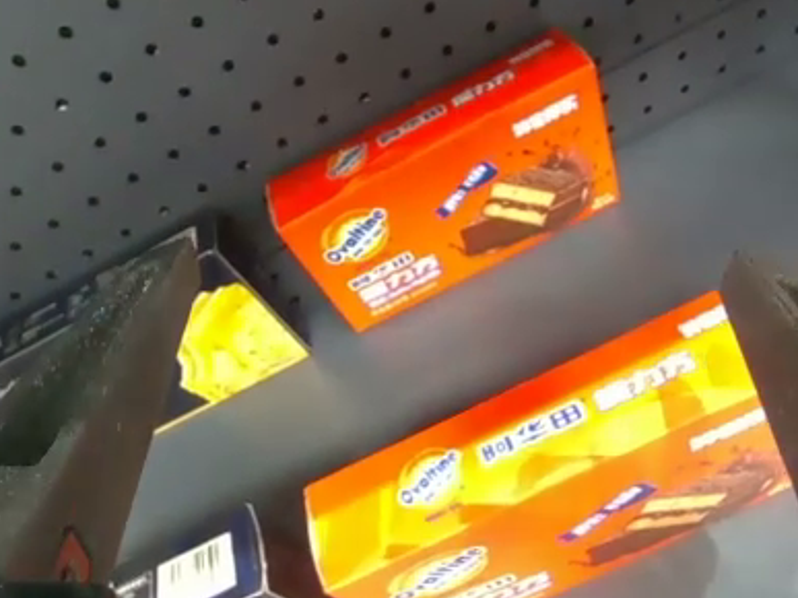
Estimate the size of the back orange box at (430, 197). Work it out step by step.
Physical span ≈ 17.9 cm
Opposite edges: (299, 266), (606, 105)
Apparent span = √((606 - 299)² + (266 - 105)²) = 347 px
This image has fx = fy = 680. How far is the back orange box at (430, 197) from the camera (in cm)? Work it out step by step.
Distance from the camera = focal length × physical span / apparent span = 680 × 17.9 / 347 = 35.1 cm
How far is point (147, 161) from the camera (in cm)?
34.5
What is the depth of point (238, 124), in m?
0.345
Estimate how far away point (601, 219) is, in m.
0.392
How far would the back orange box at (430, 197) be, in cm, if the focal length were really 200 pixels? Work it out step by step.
Distance from the camera = focal length × physical span / apparent span = 200 × 17.9 / 347 = 10.3 cm
